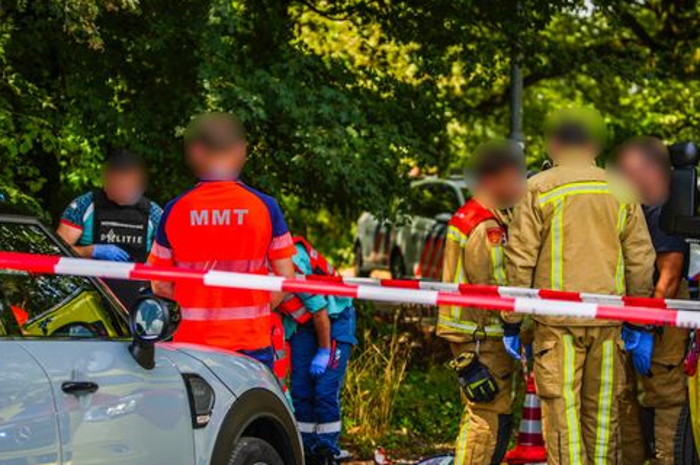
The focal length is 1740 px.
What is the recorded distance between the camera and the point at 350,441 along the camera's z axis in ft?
40.9

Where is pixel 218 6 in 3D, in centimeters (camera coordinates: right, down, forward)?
(-99, -170, 1319)

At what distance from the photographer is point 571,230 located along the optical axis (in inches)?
355

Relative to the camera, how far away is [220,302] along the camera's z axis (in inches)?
294

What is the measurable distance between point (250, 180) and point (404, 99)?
1.79m

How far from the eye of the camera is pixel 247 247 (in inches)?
296

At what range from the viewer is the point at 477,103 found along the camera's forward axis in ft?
70.6

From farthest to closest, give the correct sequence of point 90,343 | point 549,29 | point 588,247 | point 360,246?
point 360,246, point 549,29, point 588,247, point 90,343

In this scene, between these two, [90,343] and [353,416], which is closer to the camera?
[90,343]

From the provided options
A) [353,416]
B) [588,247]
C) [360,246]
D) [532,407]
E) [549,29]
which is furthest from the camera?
[360,246]

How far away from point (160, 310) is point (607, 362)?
3588 millimetres

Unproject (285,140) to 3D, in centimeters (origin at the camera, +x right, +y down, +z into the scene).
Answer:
(-52, -74, 1401)

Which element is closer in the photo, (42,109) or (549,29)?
(42,109)

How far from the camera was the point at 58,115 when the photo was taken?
13.4m

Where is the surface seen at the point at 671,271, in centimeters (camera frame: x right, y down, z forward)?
(191, 23, 1033)

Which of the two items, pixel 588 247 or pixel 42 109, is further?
pixel 42 109

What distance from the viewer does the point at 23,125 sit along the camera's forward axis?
12830 mm

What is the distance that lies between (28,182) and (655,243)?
17.3 feet

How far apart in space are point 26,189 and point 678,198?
6.38m

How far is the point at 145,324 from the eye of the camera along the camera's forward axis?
20.2ft

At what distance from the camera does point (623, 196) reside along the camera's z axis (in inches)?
365

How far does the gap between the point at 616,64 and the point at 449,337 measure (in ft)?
26.7

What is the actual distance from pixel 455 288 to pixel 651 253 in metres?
2.84
